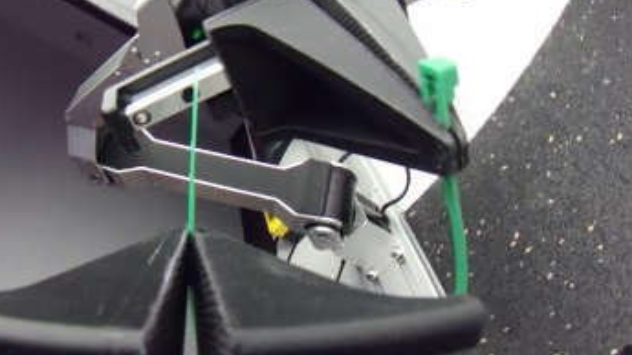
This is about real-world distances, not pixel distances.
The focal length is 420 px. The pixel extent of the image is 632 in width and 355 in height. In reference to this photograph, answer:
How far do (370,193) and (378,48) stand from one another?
18.68 inches

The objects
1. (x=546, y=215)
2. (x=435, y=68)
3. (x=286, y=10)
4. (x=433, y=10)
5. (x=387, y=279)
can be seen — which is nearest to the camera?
(x=435, y=68)

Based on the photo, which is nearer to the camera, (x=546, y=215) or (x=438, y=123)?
(x=438, y=123)

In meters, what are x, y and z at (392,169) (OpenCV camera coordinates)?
(0.113, -0.010, 0.604)

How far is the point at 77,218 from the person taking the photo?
142.4cm

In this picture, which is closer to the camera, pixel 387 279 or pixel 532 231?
pixel 532 231

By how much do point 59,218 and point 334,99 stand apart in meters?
1.559

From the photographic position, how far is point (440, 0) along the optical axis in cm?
66.5

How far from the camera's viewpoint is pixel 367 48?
0.101 m

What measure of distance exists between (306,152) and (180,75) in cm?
60.8

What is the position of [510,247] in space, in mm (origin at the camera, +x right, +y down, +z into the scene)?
(205, 76, 396)

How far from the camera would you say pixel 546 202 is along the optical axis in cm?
38.1

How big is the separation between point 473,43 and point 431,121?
55.7 cm

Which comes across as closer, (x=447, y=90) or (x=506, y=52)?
(x=447, y=90)

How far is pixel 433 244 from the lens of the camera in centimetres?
47.8

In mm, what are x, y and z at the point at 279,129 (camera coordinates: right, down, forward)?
(-13, -17, 145)

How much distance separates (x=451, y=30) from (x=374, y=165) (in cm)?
24.8

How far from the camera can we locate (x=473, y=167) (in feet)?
1.563

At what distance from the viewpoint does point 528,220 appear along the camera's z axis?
0.391 m

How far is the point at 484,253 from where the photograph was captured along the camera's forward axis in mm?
418

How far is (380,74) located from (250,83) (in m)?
0.054

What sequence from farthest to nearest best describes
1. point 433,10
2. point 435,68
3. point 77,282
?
point 433,10, point 435,68, point 77,282

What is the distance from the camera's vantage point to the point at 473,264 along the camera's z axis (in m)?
0.422
